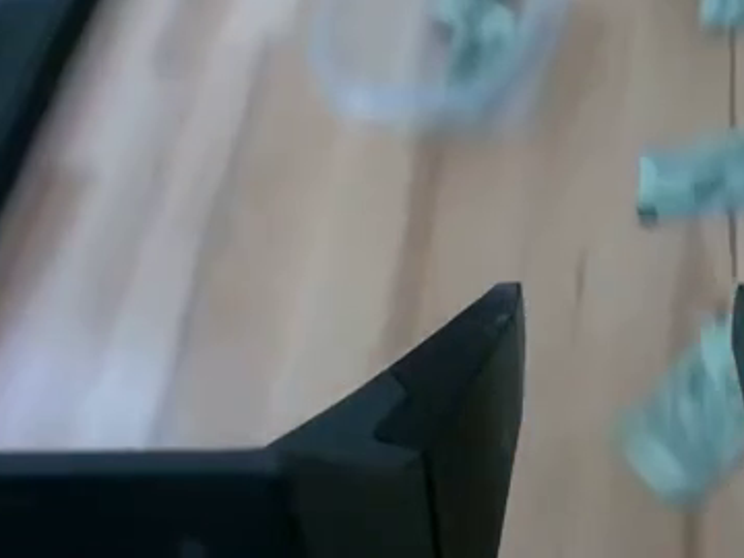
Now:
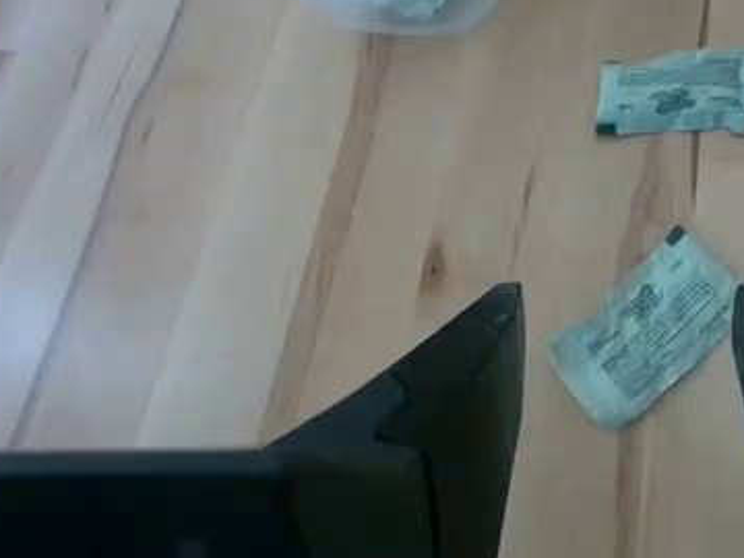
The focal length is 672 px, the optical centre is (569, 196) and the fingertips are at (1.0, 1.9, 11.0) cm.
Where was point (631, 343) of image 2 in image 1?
[688, 424]
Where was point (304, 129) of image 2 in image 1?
[369, 222]
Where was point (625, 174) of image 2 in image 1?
[668, 256]
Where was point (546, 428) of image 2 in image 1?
[616, 503]
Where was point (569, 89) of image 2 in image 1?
[609, 176]
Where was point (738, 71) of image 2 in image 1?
out of view
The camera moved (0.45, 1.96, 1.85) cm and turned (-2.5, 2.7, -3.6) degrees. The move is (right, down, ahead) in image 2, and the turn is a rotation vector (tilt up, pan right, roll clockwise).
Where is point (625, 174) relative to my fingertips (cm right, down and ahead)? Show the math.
In image 1: (668, 256)
Lens distortion: small
Corrected for the turn = (668, 256) rotated by (2.5, -2.7, 3.6) degrees = (633, 231)
Disparity in y = 231 - 174 = 57 px
Pixels from centre = 231 - 196 = 35 px
Depth = (focal length · move down - pixels from centre · move ahead) / disparity = (672 · 1.96 - 35 · 1.85) / 57 = (1317.12 - 64.75) / 57 = 1252.37 / 57 = 22.0 cm
Right of the camera = (x - centre x) · depth / focal length = (625 - 569) · 22.0 / 672 = 1.8 cm
Down from the camera = (y - centre y) · depth / focal length = (174 - 196) · 22.0 / 672 = -0.7 cm
From the fingertips = (right, down, depth) - fingertips = (1.8, -0.7, 22.0) - (1.0, 1.9, 11.0) = (0.8, -2.6, 11.0) cm
Between the fingers? no
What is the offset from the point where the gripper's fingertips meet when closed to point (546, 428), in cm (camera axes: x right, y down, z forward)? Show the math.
In image 1: (616, 503)
Lens distortion: small
Corrected for the turn = (616, 503) rotated by (2.5, -2.7, 3.6) degrees = (566, 469)
Disparity in y = 469 - 428 = 41 px
Pixels from centre = 469 - 196 = 273 px
Depth = (focal length · move down - pixels from centre · move ahead) / disparity = (672 · 1.96 - 273 · 1.85) / 41 = (1317.12 - 505.05) / 41 = 812.07 / 41 = 19.8 cm
Right of the camera = (x - centre x) · depth / focal length = (546 - 569) · 19.8 / 672 = -0.7 cm
Down from the camera = (y - centre y) · depth / focal length = (428 - 196) · 19.8 / 672 = 6.8 cm
From the fingertips = (right, down, depth) - fingertips = (-0.7, 6.8, 19.8) - (1.0, 1.9, 11.0) = (-1.7, 4.9, 8.8) cm
Between the fingers? no
